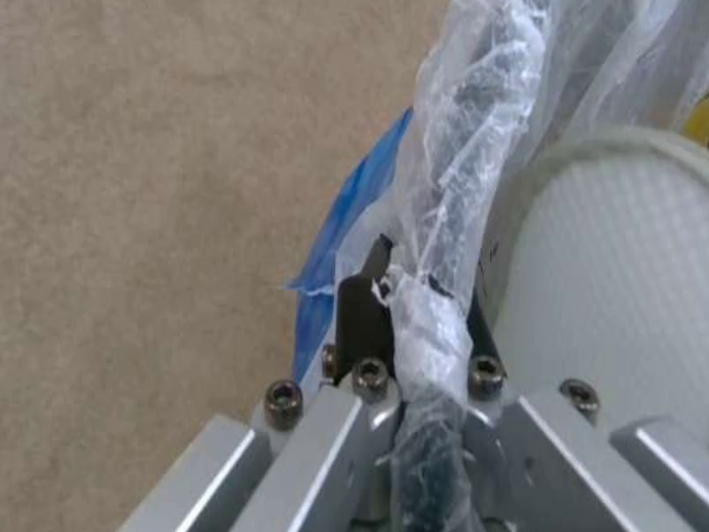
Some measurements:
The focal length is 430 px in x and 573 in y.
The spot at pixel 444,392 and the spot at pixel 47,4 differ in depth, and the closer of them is the spot at pixel 444,392.
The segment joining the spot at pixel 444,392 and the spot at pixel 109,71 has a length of 48.6 centimeters.
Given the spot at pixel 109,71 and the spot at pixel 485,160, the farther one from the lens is the spot at pixel 109,71.
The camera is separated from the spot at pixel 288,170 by 45.9 centimeters.
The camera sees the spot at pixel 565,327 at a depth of 15.5 centimeters.
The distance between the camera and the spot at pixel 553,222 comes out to 15.9 centimeters.
